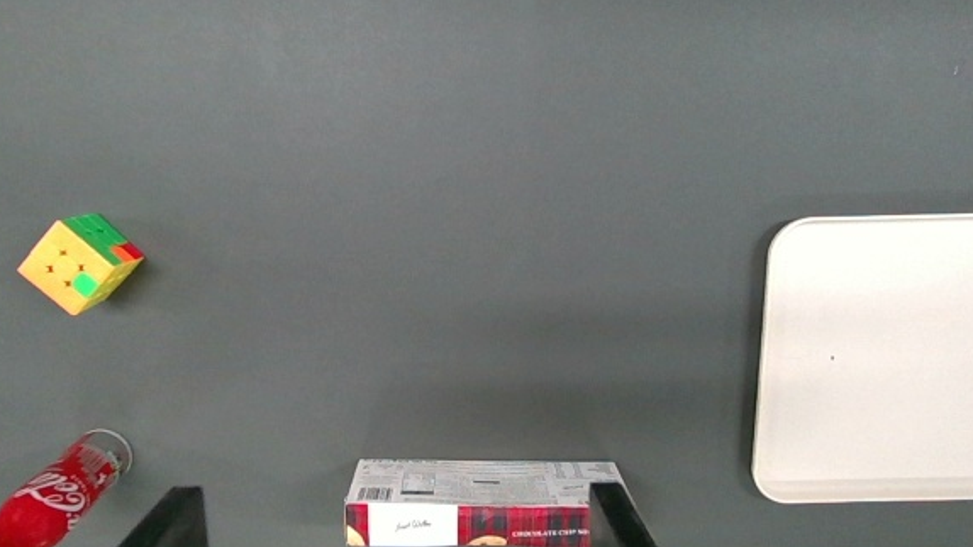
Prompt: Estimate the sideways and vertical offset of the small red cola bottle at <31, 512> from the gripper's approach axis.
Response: 288 mm left, then 172 mm down

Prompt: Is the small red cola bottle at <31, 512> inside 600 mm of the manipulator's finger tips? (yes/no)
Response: yes

